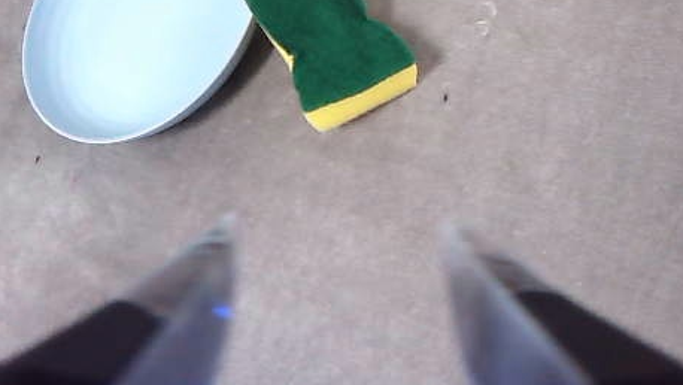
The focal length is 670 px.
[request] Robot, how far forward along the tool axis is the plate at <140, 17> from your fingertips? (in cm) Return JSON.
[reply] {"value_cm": 37.0}
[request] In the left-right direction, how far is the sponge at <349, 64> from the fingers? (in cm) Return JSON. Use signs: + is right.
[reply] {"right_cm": 0.3}
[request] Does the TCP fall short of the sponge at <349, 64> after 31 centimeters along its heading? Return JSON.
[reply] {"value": false}
